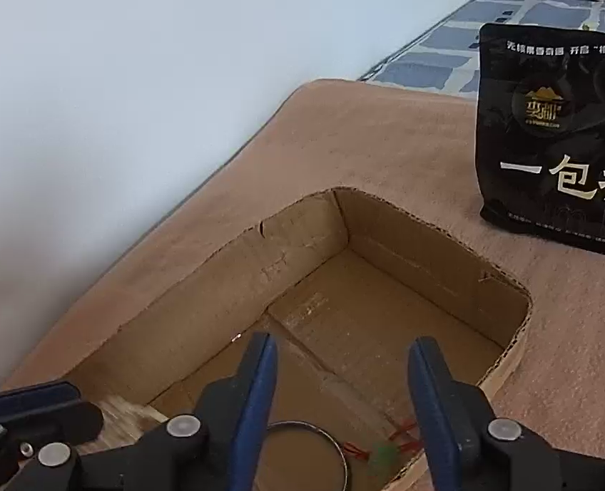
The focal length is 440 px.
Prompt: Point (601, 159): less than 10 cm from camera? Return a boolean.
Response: False

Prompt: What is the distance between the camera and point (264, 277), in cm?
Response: Estimated at 30.4 cm.

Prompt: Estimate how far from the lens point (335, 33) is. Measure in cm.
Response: Approximately 57.0 cm.

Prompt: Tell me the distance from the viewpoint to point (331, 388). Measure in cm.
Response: About 25.5 cm from the camera.

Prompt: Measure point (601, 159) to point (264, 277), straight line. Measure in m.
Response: That's roughly 0.246 m.

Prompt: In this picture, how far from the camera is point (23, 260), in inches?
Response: The camera is 14.0 in from point (23, 260).

